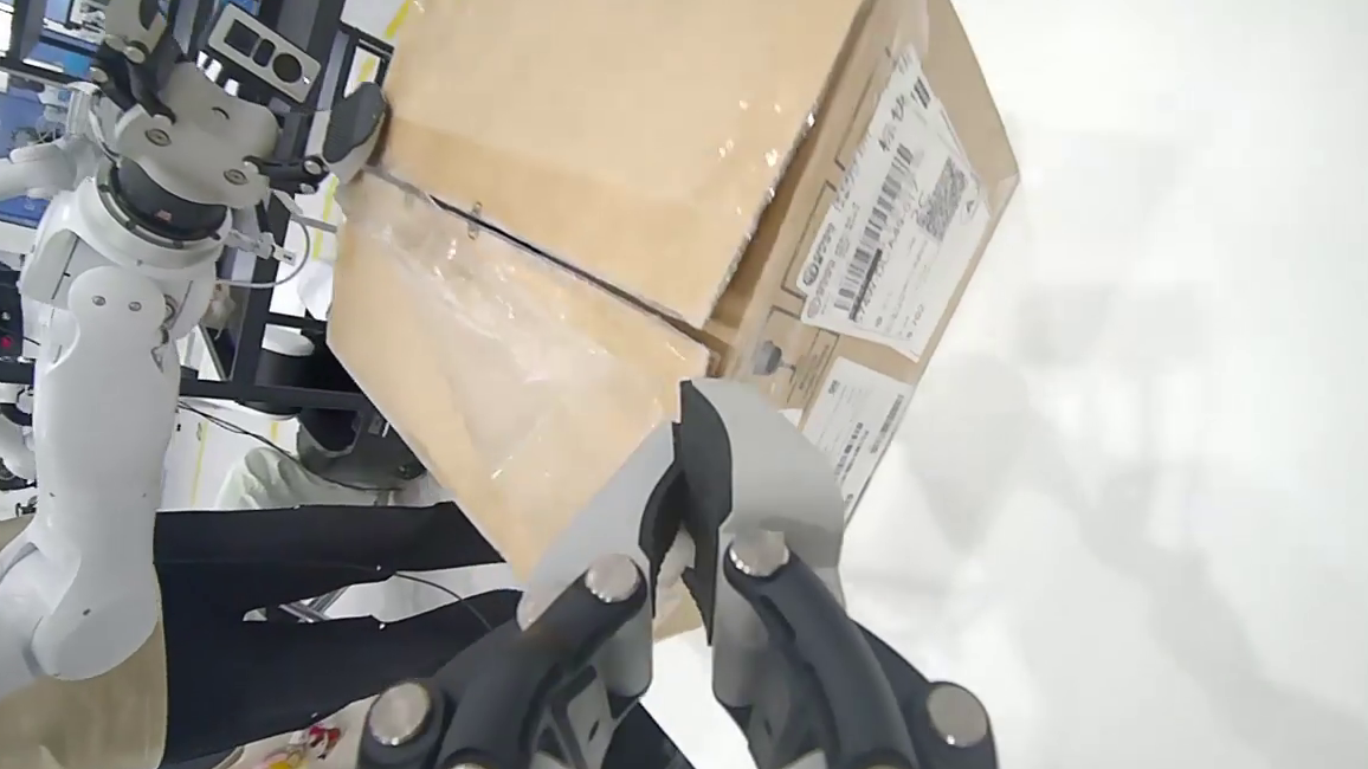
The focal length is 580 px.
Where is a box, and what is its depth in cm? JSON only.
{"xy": [650, 166], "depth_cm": 18.8}
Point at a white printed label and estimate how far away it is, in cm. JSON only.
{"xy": [902, 231], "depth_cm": 21.3}
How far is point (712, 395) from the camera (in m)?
0.114
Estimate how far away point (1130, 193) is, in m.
0.243
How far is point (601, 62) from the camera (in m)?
0.209
